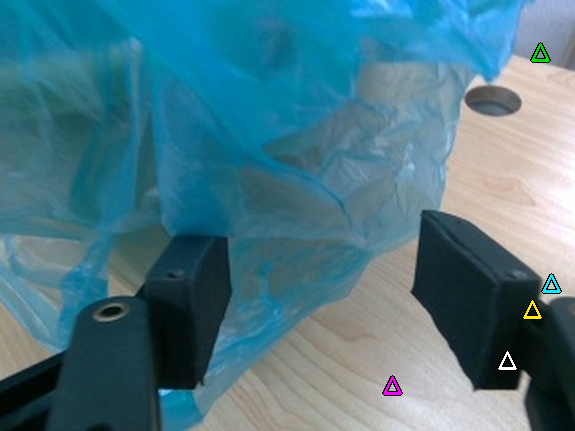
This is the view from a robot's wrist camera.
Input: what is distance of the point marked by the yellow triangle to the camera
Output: 7.0 cm
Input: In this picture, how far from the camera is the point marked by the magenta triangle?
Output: 22.0 cm
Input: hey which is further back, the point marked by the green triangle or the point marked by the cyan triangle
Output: the point marked by the green triangle
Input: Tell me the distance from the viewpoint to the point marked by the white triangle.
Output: 7.3 cm
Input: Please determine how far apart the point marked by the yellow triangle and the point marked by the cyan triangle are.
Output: 21.6 cm
